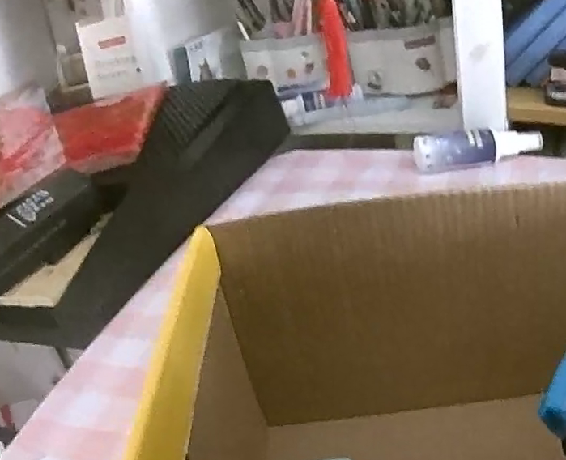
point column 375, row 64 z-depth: 73.0 centimeters.
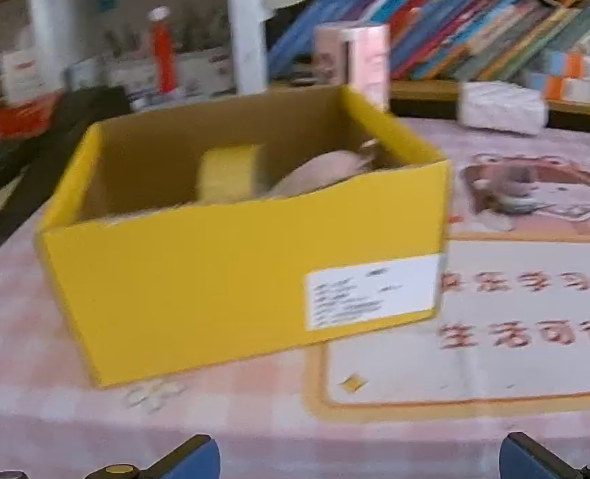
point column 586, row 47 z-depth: 72.8 centimeters.
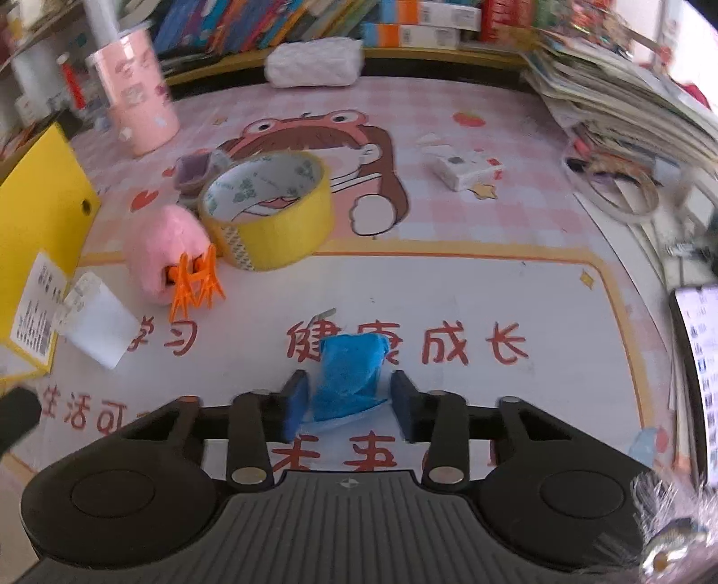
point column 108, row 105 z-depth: 27.7 centimeters.
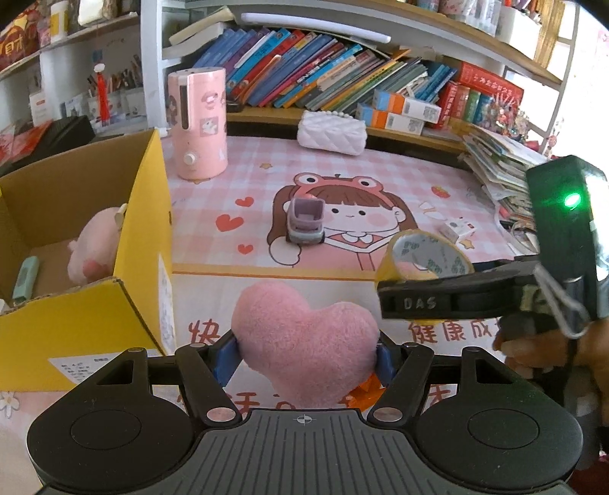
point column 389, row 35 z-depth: 50.5 centimeters.
